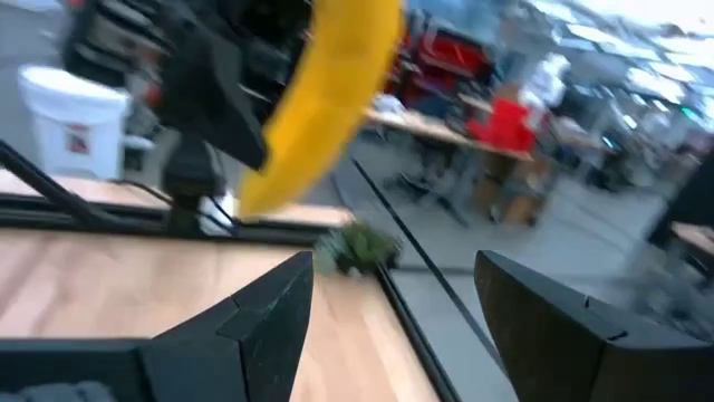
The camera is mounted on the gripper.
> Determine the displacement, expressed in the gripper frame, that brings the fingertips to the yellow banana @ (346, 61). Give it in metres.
left: 0.016, up: 0.058, forward: 0.067
